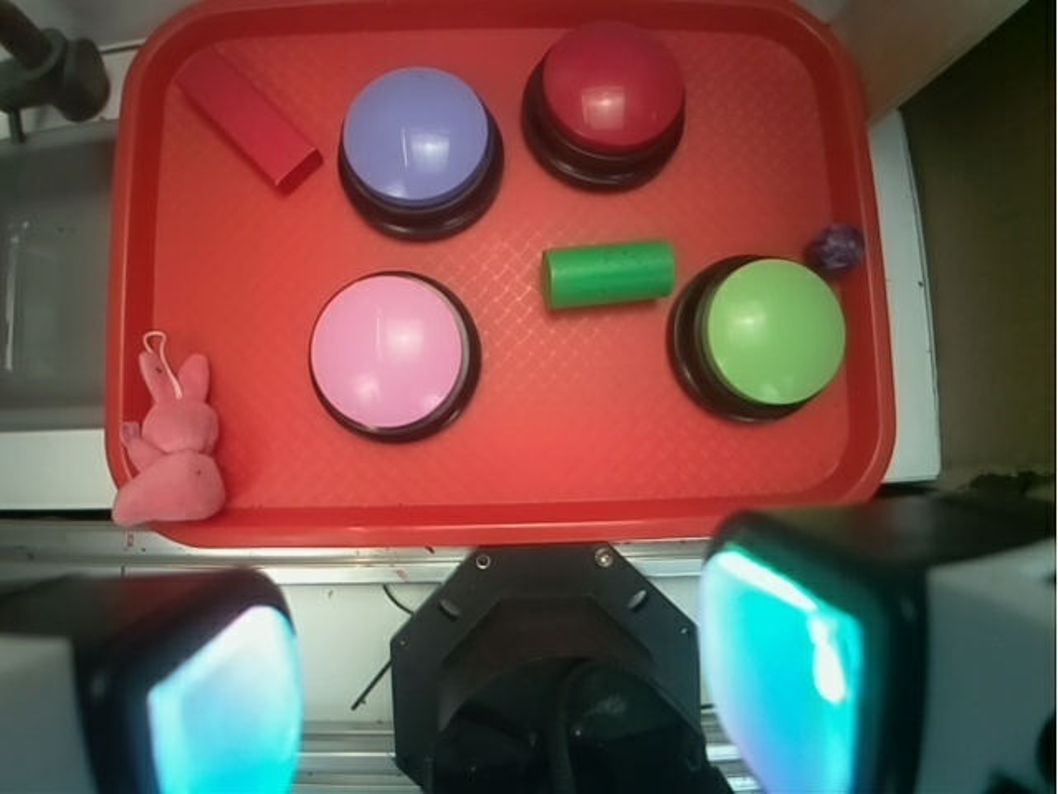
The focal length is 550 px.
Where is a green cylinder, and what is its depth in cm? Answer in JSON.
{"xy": [610, 273], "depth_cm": 26.1}
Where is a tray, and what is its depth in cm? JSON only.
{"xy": [248, 447], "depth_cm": 28.1}
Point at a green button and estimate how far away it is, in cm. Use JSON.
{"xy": [769, 331], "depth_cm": 25.3}
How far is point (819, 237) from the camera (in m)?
0.280
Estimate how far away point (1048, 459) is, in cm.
22.8
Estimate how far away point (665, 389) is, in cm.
28.7
